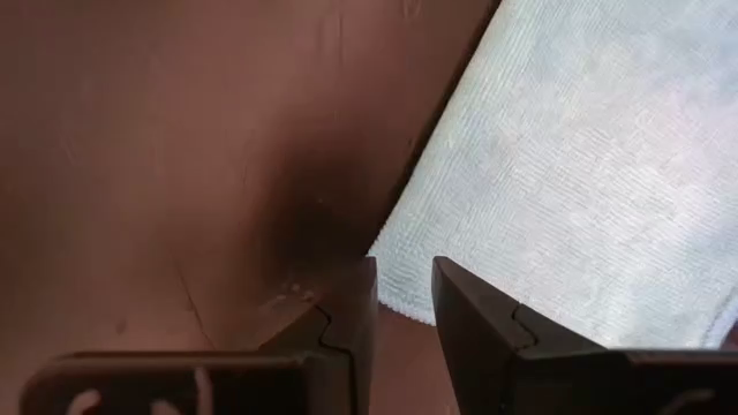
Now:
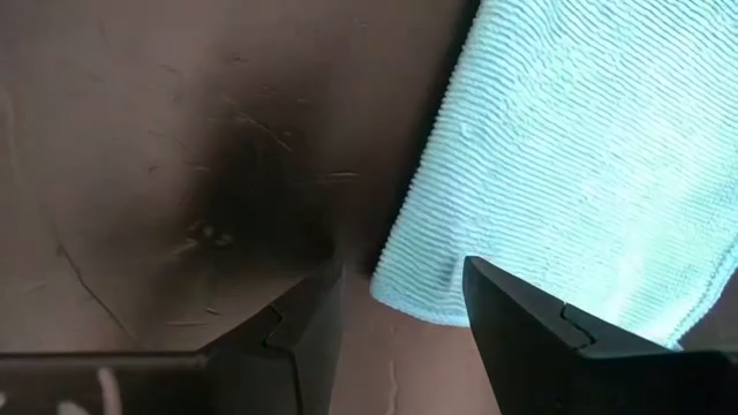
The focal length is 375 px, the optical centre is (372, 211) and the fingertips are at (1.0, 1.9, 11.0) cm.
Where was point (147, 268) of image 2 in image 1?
[247, 316]
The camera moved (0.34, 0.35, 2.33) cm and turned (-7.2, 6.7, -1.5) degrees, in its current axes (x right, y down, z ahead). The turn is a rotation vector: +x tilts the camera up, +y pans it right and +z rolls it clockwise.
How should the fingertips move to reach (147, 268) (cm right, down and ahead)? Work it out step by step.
Match in image 1: (247, 316)
Lens distortion: small
With the camera's turn undone = (247, 316) rotated by (7.2, -6.7, 1.5) degrees = (198, 266)
Disparity in x = 198 - 147 = 51 px
Pixels from centre = 198 - 372 = -174 px
Depth = (focal length * move right - pixels from centre * move ahead) / disparity = (375 * 0.34 - (-174) * 2.33) / 51 = (127.5 - (-405.42)) / 51 = 532.92 / 51 = 10.4 cm
Right of the camera = (x - centre x) * depth / focal length = (147 - 372) * 10.4 / 375 = -6.2 cm
Down from the camera = (y - centre y) * depth / focal length = (268 - 211) * 10.4 / 375 = 1.6 cm
Offset = (right, down, depth) - fingertips = (-6.2, 1.6, 10.4) - (1.0, 1.9, 11.0) = (-7.2, -0.3, -0.6) cm
Would closing now pinch that exact spot? no
